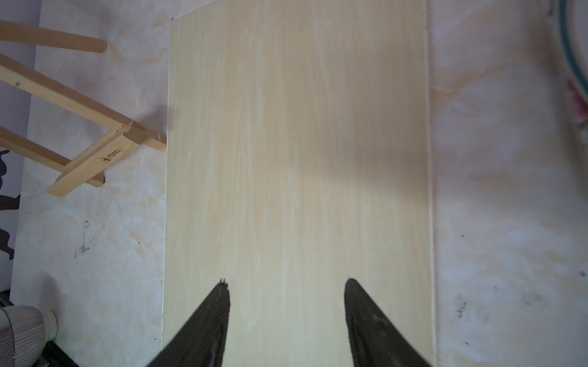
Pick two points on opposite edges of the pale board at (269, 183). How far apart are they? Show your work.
Physical size ≈ 30.1 cm
Opposite edges: (167, 183), (428, 183)
Apparent size = 428 - 167 = 261 px
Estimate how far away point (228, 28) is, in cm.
25.3
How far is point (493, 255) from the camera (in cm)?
14.9
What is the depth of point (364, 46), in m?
0.19
